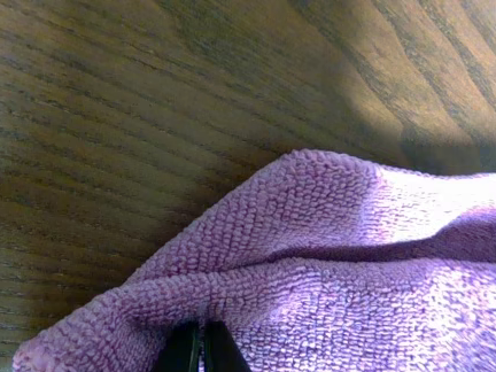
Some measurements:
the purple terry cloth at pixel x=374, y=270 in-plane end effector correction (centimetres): 5 to the right, 1 up
